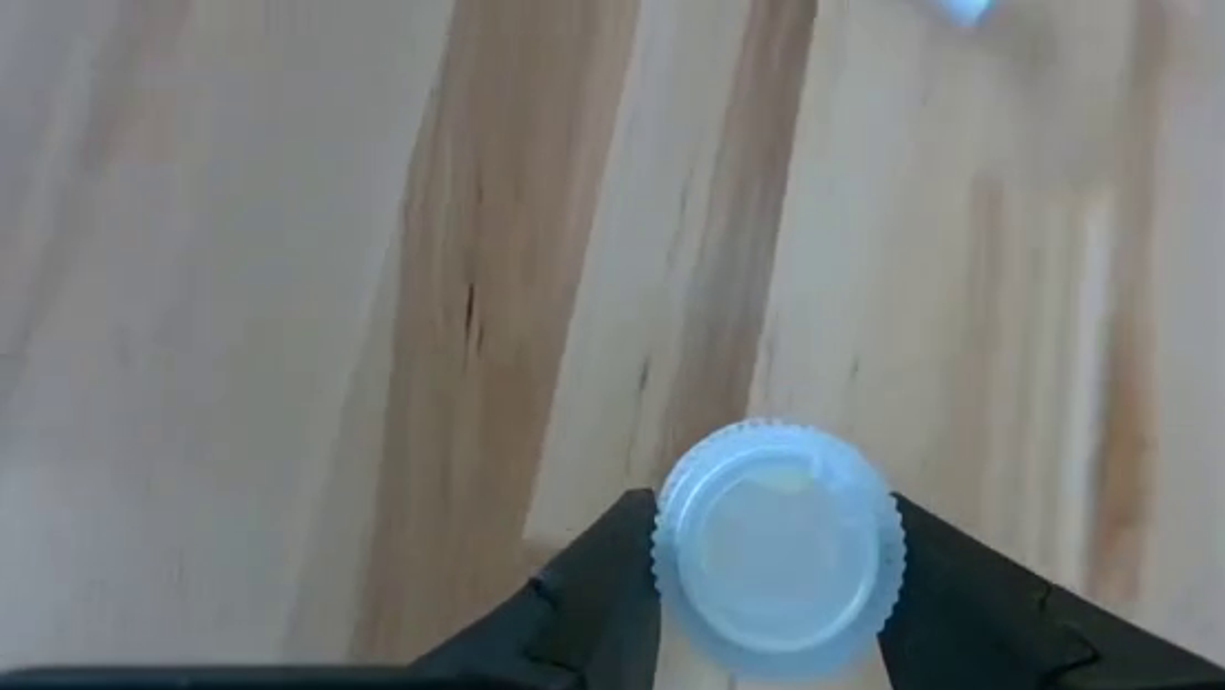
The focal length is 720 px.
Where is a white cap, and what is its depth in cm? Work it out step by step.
Location: (779, 538)
Edge pixels: (779, 423), (779, 675)
Size in pixels = 675 - 423 = 252 px
Physical size ≈ 3.0 cm
Depth = focal length · physical size / size in pixels = 720 · 3.0 / 252 = 8.6 cm
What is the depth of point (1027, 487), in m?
0.177
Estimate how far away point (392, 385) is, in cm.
16.1
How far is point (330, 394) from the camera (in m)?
0.159
